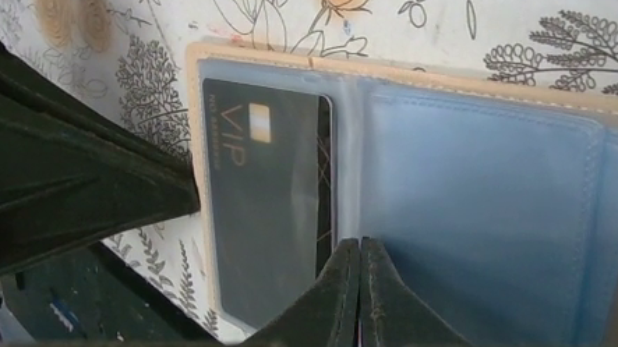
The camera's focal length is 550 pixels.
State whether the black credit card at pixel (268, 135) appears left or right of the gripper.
left

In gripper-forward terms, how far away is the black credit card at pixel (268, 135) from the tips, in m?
0.033

